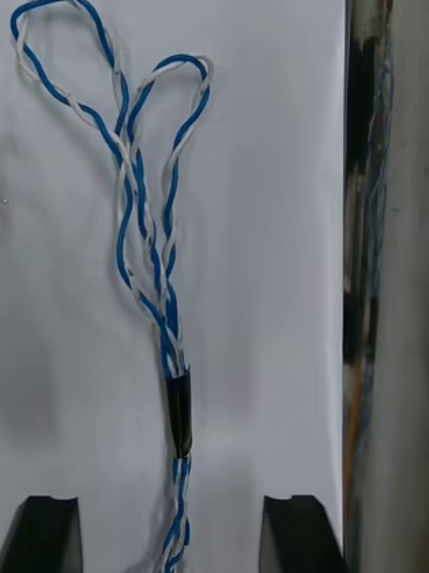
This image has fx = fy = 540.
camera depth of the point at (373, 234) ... 112 millimetres.
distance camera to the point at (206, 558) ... 138 millimetres.
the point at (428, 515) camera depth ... 115 millimetres.
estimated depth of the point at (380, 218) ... 110 millimetres.
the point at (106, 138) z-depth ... 99 millimetres.
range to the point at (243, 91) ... 101 millimetres.
